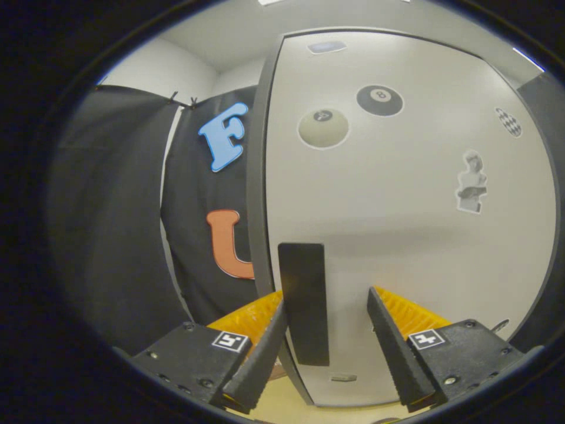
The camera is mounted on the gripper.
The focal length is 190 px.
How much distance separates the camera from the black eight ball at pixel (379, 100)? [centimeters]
13.4 cm
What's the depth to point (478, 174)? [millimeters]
99 mm
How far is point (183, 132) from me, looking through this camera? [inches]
39.6 in
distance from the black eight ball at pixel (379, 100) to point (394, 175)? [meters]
0.088 m
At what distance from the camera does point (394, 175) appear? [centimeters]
13.1 cm
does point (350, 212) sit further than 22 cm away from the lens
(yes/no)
no
